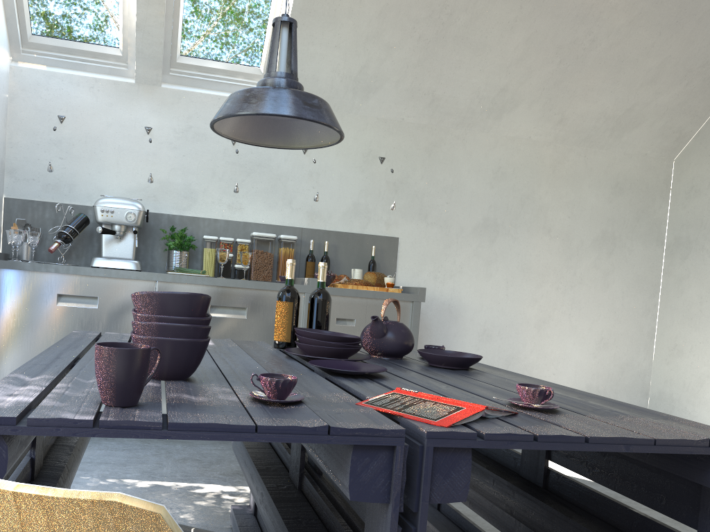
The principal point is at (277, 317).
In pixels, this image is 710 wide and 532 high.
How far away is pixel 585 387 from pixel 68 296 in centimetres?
416

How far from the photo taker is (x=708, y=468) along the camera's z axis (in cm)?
128

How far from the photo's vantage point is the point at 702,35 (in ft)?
14.0

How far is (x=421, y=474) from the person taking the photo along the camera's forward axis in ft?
3.69

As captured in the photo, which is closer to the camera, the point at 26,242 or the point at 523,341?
the point at 26,242

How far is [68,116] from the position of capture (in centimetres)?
416

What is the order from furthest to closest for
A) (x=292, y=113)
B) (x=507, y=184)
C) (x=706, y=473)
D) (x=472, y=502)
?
1. (x=507, y=184)
2. (x=472, y=502)
3. (x=292, y=113)
4. (x=706, y=473)

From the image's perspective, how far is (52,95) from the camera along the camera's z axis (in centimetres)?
413

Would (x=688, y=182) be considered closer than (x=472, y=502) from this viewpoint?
No

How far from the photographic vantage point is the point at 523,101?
457cm

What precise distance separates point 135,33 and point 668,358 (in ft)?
15.9

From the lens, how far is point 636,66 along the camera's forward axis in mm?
4418

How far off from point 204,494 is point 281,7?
10.3ft

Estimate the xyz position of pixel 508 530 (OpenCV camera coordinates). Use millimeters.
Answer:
(797, 752, 2137)

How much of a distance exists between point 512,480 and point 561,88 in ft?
11.9

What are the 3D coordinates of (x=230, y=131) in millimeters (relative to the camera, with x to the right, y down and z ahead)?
(-161, -631, 2057)

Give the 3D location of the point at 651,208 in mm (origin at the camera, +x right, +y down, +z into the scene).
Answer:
(3138, -924, 5109)

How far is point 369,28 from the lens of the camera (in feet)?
13.3

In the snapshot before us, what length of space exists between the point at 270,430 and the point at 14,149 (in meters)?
3.77

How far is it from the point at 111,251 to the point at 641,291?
433 cm

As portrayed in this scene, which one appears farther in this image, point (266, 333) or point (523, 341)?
point (523, 341)

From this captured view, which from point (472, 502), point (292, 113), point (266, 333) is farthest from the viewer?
point (266, 333)

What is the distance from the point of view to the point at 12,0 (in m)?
3.83
